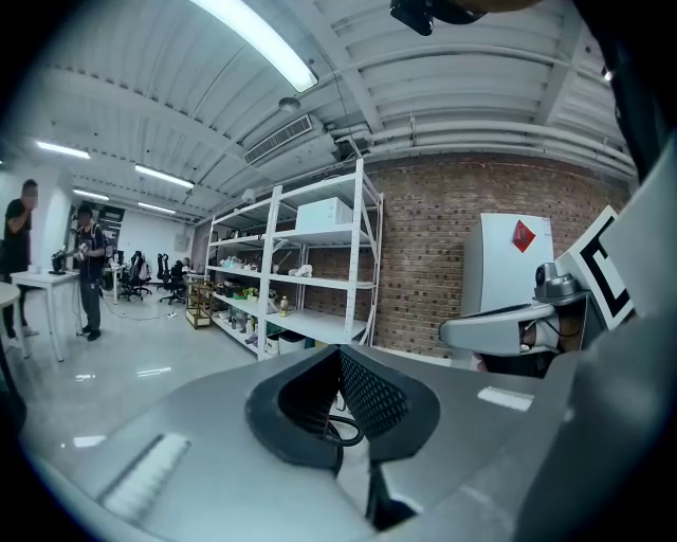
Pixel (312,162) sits 1.90 metres from the camera.
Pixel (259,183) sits 2.91 metres from the camera.
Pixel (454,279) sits 1.29 metres from the camera.
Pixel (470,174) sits 1.24 metres from the camera.
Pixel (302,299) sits 2.01 metres from the camera.
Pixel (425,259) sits 1.43 metres from the camera.
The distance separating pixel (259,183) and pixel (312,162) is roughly 1.67 metres.
